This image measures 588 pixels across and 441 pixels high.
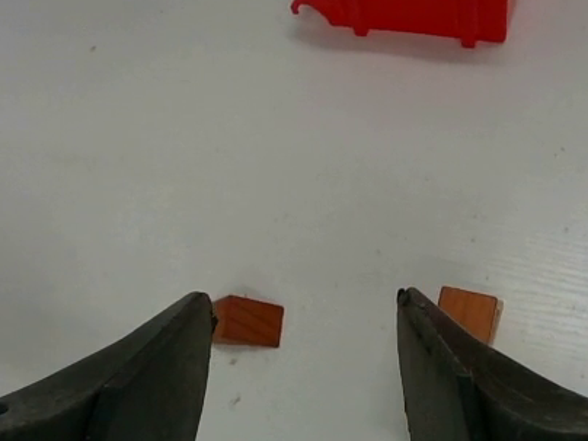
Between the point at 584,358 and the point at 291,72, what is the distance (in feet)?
1.007

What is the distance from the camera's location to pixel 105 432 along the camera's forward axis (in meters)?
0.080

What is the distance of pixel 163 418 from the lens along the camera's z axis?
0.107 m

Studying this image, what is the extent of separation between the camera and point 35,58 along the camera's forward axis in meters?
0.580

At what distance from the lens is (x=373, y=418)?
35.8 cm

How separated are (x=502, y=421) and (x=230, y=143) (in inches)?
16.56

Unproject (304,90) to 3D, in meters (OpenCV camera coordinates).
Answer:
(0.009, -0.105, 0.468)

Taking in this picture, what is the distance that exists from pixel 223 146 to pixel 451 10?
203 millimetres

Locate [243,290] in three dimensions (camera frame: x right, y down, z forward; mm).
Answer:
(-36, 50, 418)

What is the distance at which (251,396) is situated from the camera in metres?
0.387

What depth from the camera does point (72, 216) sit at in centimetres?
49.1

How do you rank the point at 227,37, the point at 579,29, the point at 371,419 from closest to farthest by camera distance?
1. the point at 371,419
2. the point at 579,29
3. the point at 227,37

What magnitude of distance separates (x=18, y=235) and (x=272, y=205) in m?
0.230

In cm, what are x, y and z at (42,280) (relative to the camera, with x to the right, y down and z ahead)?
(-20.4, 4.9, 47.5)

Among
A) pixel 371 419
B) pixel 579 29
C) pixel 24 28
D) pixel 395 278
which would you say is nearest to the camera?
pixel 371 419

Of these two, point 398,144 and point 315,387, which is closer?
point 315,387

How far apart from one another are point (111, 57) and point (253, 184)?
21.3cm

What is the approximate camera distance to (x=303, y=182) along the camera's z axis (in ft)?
1.432

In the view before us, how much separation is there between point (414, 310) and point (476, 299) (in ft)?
0.608

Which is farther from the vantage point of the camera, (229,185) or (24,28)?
(24,28)

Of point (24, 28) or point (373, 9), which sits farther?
point (24, 28)

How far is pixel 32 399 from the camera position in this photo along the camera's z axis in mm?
82

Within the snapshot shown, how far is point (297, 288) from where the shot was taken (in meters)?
0.406
